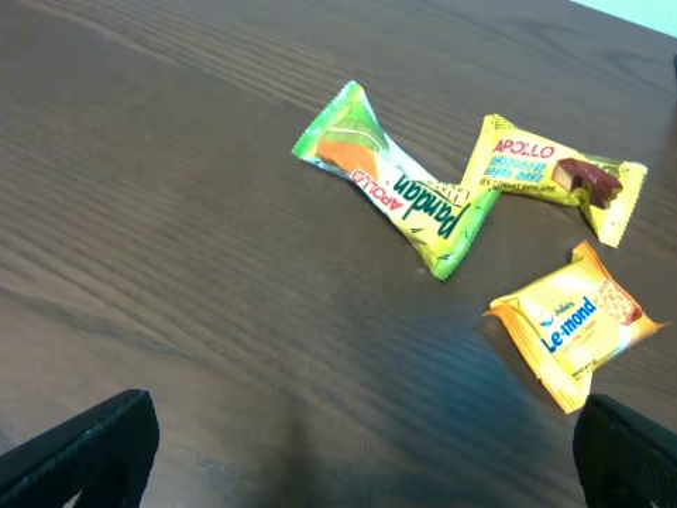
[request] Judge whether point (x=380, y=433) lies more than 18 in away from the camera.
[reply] No.
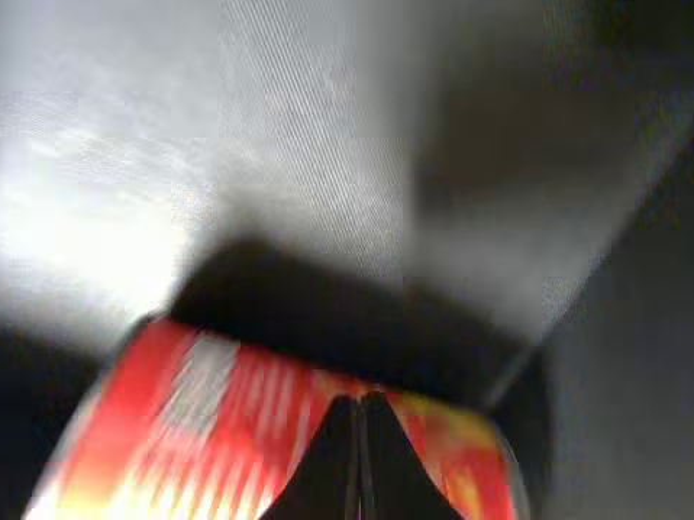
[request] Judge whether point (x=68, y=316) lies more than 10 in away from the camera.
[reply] No.
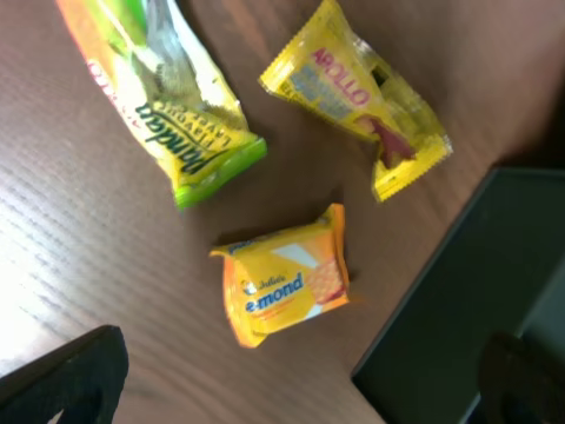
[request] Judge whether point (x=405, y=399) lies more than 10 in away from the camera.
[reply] No.
